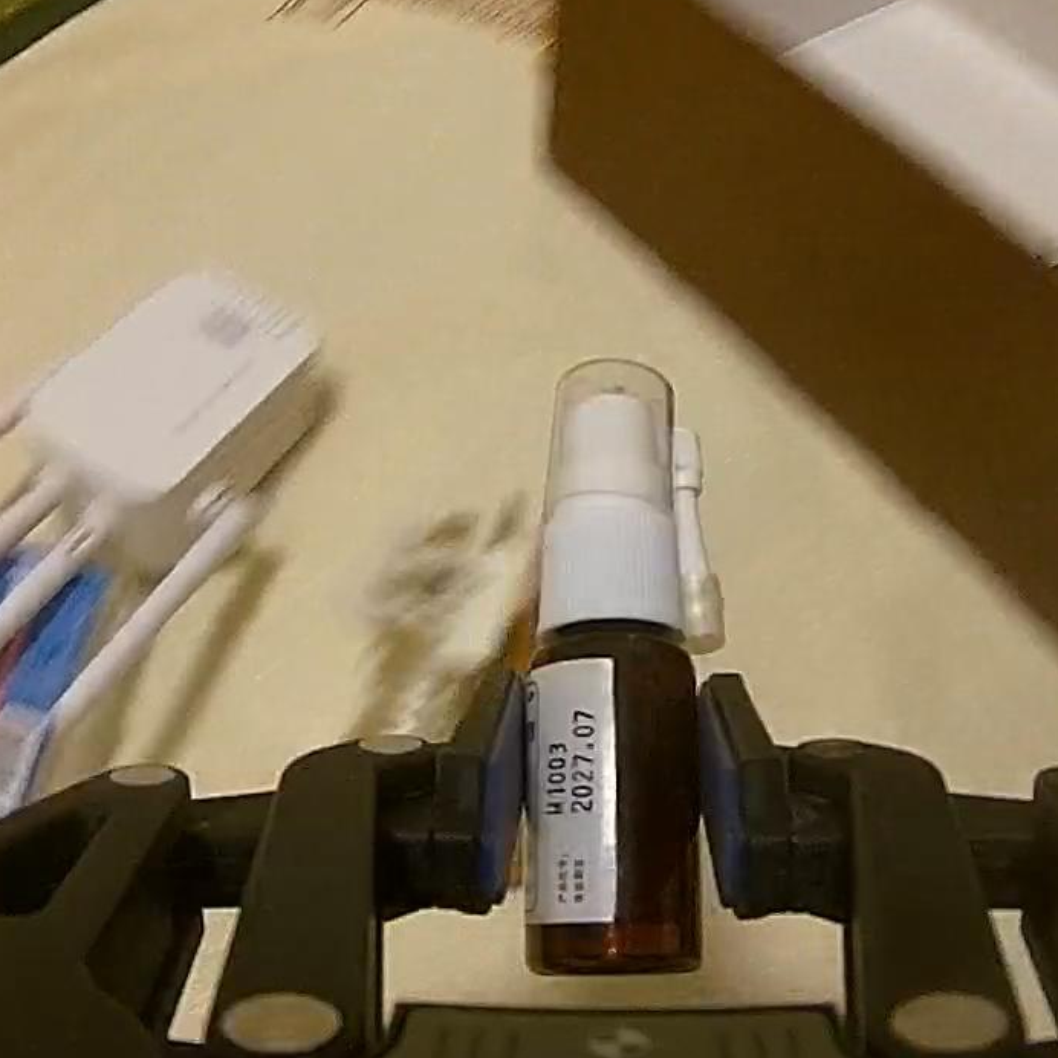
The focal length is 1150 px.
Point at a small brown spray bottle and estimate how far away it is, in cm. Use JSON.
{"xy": [613, 762], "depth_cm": 13.3}
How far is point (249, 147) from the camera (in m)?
0.432
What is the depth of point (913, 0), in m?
0.539
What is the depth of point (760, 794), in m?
0.104
